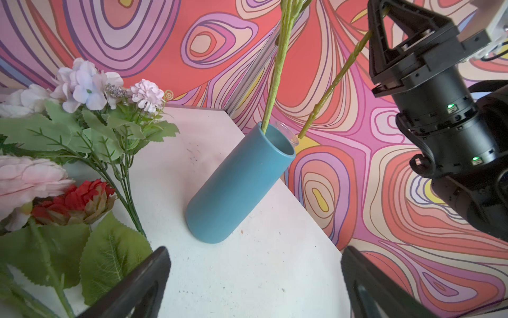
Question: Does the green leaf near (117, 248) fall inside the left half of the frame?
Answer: yes

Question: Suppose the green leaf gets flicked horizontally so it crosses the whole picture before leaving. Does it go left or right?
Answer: right

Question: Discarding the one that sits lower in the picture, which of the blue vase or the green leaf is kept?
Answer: the blue vase

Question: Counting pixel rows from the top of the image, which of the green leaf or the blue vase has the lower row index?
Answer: the blue vase

